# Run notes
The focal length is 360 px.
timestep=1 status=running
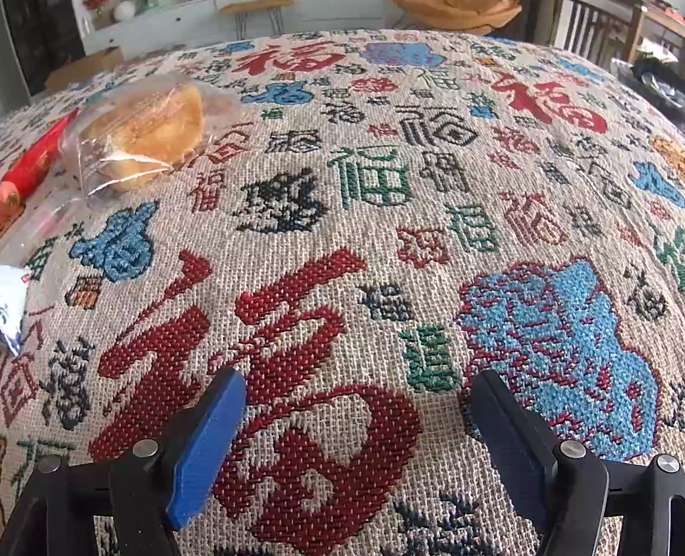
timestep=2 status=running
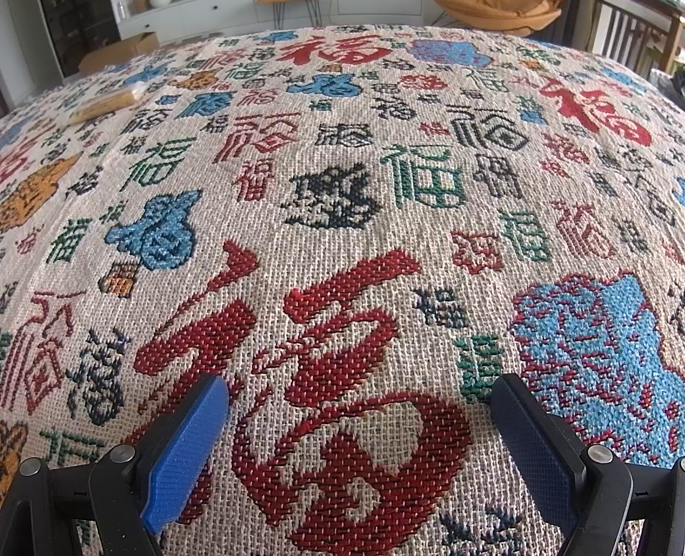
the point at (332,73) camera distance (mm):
276
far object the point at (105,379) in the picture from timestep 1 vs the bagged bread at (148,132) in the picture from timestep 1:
bagged bread at (148,132) in the picture from timestep 1
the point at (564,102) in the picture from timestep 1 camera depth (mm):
266
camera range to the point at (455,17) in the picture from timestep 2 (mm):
1326
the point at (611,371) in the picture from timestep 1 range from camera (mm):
110
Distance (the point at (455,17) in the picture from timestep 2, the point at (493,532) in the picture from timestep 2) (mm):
1863
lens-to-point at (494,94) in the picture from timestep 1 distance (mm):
261
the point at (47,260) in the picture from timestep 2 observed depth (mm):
159
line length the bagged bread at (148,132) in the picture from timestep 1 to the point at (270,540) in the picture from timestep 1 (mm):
202
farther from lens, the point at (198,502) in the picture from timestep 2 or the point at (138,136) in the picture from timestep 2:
point at (138,136) in the picture from timestep 2
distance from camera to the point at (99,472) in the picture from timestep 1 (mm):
62
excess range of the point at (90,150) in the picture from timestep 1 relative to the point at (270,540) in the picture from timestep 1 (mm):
66
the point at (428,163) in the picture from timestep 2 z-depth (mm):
184
